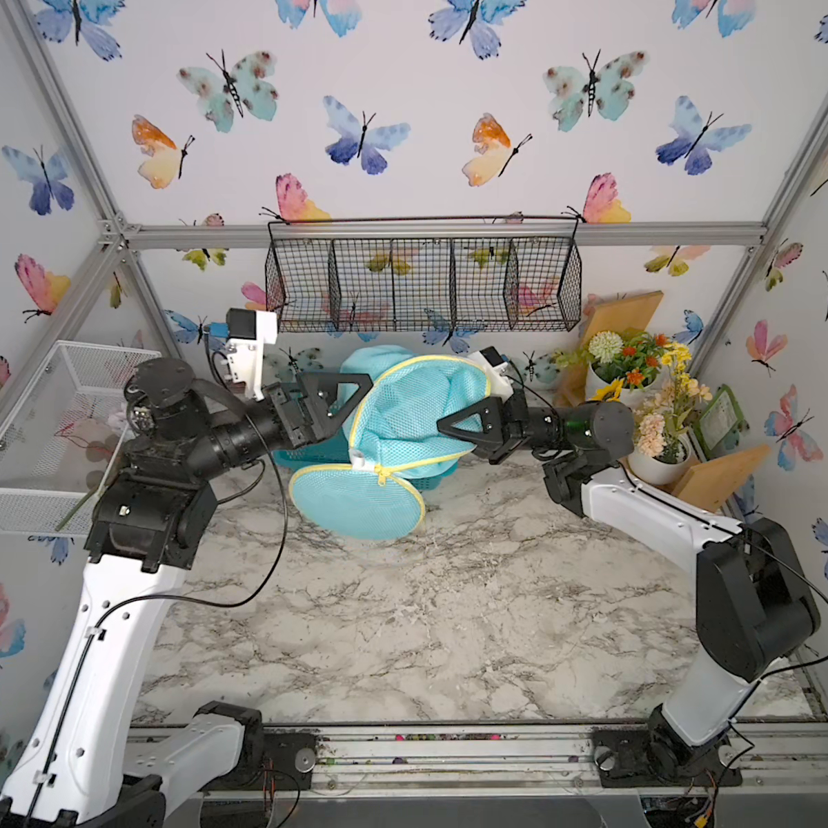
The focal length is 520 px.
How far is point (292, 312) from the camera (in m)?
1.009
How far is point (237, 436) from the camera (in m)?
0.491
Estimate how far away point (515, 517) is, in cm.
101.6
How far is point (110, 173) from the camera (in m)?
0.891
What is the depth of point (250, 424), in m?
0.498
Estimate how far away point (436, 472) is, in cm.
59.2
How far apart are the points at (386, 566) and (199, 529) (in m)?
0.545
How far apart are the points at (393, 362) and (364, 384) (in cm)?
6.8
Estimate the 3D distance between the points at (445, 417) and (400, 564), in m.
0.411
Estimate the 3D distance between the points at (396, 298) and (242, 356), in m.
0.560
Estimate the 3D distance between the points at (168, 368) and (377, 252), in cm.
62.0
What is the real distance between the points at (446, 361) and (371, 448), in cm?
13.3
